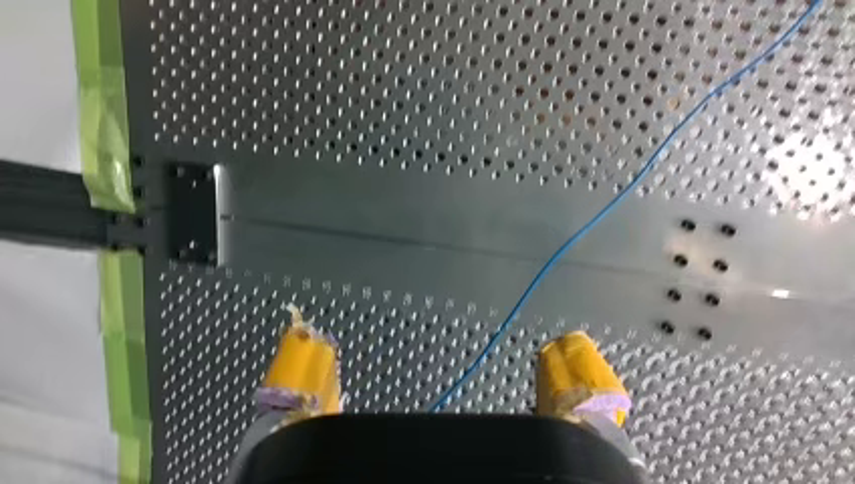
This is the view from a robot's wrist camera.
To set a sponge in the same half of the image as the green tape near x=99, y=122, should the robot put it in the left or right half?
left
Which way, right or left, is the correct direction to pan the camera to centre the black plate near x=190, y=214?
left
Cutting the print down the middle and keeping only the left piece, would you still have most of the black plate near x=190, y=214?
yes
